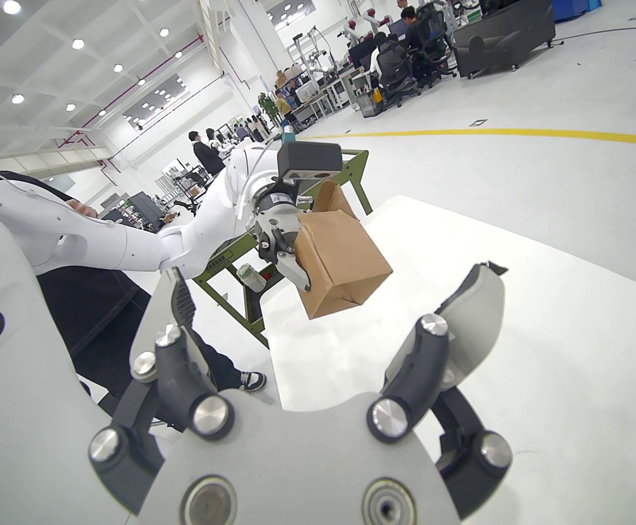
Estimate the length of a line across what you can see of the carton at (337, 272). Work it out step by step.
Real span ≈ 12.6 cm
Endpoints: (300, 213), (358, 305)
Span in pixels = √((358 - 300)² + (305 - 213)²) = 109 px
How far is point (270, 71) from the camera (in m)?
5.39
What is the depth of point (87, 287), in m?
0.68
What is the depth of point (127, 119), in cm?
551.2
